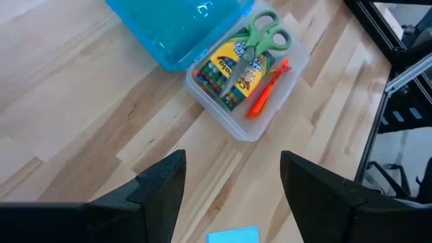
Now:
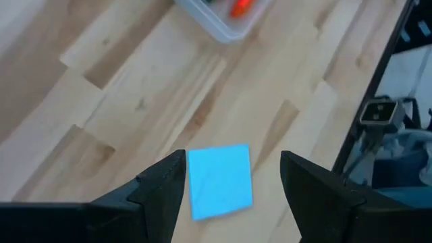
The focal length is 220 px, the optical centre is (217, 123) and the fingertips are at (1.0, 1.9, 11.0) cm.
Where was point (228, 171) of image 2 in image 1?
out of view
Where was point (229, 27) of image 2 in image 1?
[243, 129]
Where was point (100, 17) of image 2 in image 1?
[150, 122]
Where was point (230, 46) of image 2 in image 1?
[244, 142]
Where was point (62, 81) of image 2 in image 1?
[115, 172]
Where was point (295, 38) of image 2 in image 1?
[295, 133]
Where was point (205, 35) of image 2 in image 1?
[226, 134]
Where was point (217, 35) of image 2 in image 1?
[234, 134]
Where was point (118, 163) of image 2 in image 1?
out of view
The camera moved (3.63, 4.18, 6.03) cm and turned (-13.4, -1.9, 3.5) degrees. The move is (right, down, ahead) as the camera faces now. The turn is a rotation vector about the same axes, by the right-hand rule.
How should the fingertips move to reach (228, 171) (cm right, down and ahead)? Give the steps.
Match in image 1: out of view, so can't triangulate
Depth by eye ≈ 25.9 cm
Right of the camera = (x - centre x) * depth / focal length = (228 - 217) * 25.9 / 220 = 1.3 cm
Down from the camera = (y - centre y) * depth / focal length = (171 - 123) * 25.9 / 220 = 5.7 cm
From the fingertips = (right, down, depth) - fingertips = (1.3, 5.7, 25.9) - (1.0, 1.9, 11.0) = (0.3, 3.8, 14.9) cm
Between the fingers? no
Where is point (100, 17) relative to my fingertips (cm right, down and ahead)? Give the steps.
Match in image 1: (150, 122)
Lens distortion: small
With the camera's turn undone = (150, 122) rotated by (13.4, 1.9, -3.5) degrees = (155, 74)
Disparity in y = 74 - 17 = 57 px
Pixels from centre = 74 - 123 = -49 px
Depth = (focal length * move down - pixels from centre * move ahead) / disparity = (220 * 4.18 - (-49) * 6.03) / 57 = (919.6 - (-295.47)) / 57 = 1215.07 / 57 = 21.3 cm
Right of the camera ≈ -11.5 cm
Down from the camera ≈ -10.4 cm
From the fingertips = (right, down, depth) - fingertips = (-11.5, -10.4, 21.3) - (1.0, 1.9, 11.0) = (-12.5, -12.3, 10.3) cm
Between the fingers? no
